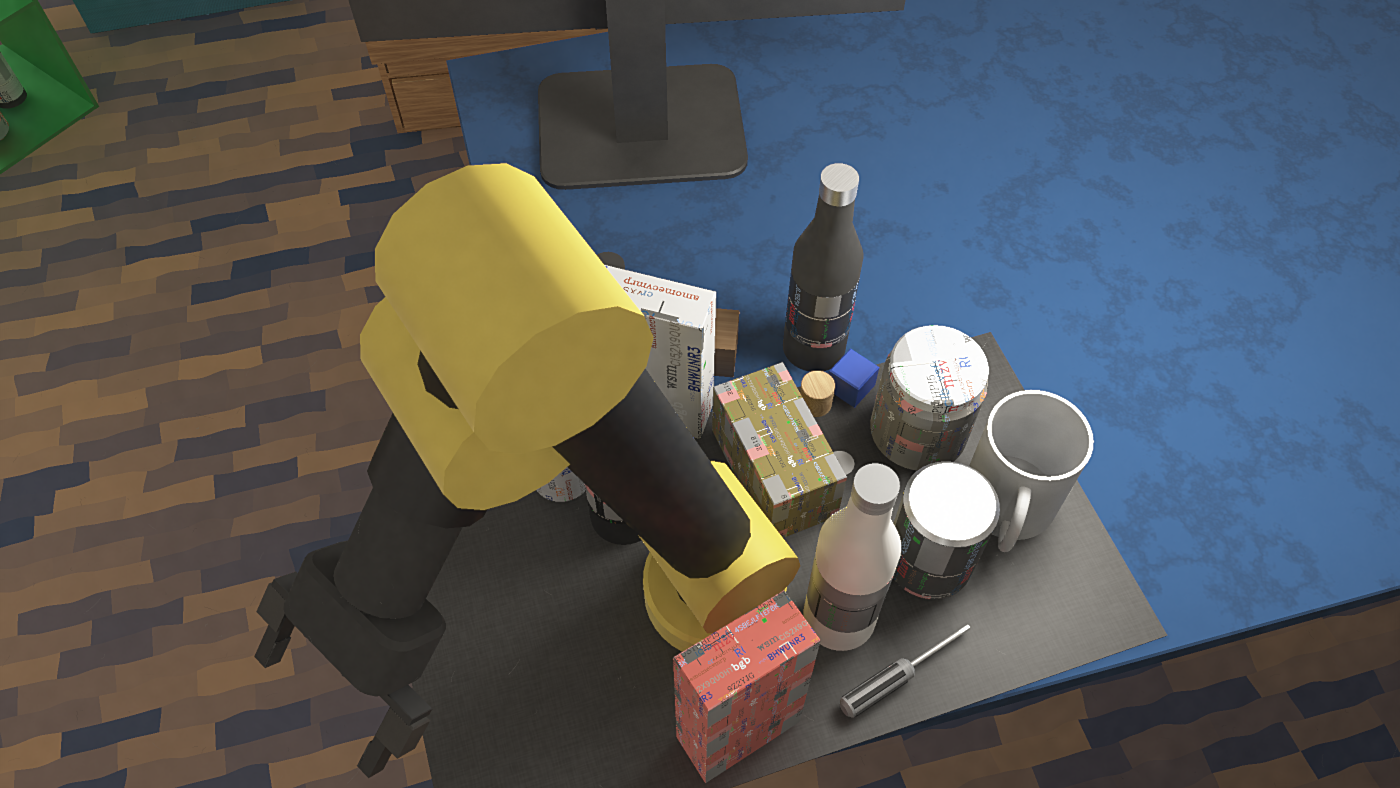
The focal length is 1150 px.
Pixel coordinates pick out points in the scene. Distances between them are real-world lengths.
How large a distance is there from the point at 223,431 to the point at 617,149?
1.020 m

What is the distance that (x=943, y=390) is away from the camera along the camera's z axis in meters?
0.942

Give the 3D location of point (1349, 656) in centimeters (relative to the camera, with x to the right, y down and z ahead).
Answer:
(95.7, 38.7, 170.0)

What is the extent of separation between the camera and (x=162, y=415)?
191.5 cm

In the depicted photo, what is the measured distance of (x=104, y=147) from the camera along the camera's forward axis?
2243 mm

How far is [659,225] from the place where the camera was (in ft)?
3.878

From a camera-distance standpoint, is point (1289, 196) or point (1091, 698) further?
point (1091, 698)

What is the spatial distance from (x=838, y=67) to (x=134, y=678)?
130.4cm

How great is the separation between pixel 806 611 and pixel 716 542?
0.591 ft

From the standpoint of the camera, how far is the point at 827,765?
1.612 m

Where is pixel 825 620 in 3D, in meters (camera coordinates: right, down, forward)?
(0.098, 0.176, 0.898)

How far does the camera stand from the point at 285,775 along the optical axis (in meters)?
1.601

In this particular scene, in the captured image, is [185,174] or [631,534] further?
[185,174]

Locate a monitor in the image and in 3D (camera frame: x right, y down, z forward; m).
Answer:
[639, 81], at (-0.061, -0.315, 1.162)

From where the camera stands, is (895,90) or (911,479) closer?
(911,479)

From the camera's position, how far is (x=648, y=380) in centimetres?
61.1

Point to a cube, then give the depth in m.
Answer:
(853, 377), 1.042 m

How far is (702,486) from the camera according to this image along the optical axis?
71.8 cm

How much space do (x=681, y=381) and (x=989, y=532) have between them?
27.9cm
